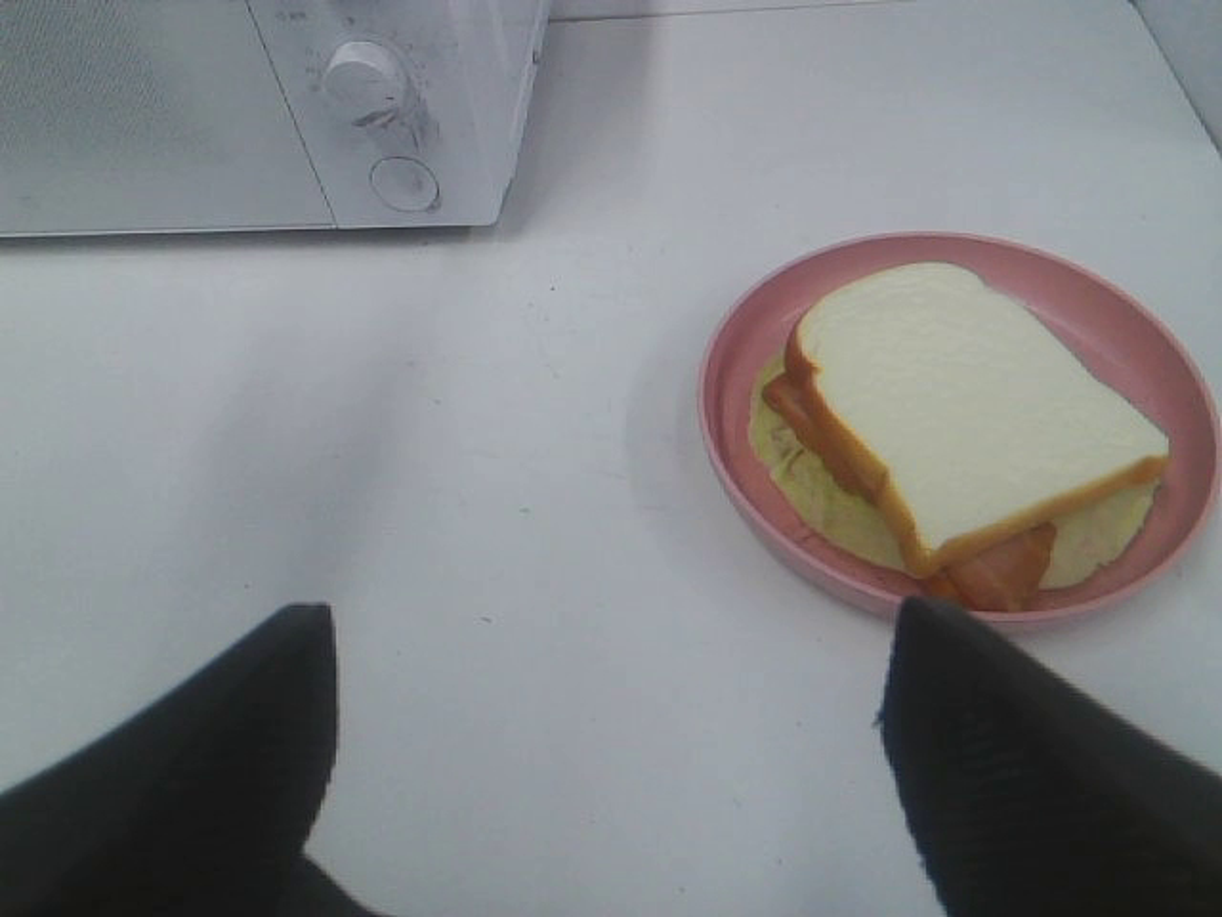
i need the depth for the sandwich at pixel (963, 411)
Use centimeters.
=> 37.4cm.
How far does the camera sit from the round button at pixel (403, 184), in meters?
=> 0.510m.
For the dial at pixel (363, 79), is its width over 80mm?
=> No.
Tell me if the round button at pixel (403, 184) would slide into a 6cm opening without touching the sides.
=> Yes.
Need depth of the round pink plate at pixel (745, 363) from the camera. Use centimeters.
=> 44.7cm.
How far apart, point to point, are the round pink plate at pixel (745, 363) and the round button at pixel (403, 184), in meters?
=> 0.210m.
